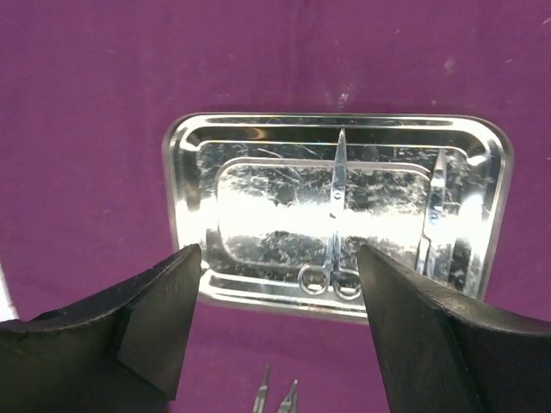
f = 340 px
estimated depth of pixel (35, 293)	361 mm
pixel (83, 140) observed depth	286 mm
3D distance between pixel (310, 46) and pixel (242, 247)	162 mm
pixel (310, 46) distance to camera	225 mm
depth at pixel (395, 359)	101 mm
